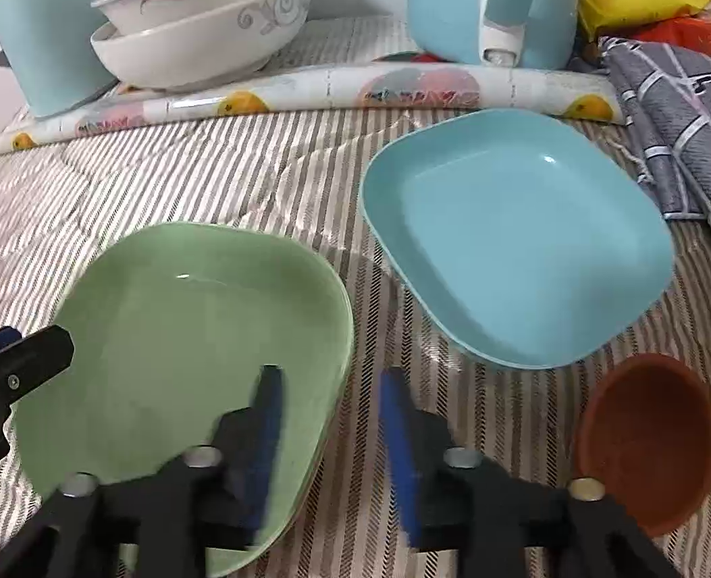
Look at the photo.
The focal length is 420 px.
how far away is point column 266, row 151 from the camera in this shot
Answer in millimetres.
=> 257
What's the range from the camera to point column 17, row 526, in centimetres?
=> 13.5
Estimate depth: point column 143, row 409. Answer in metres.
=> 0.164
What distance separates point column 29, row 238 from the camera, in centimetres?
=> 24.1
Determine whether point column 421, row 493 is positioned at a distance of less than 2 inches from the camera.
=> no
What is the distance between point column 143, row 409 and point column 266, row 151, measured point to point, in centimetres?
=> 17.6
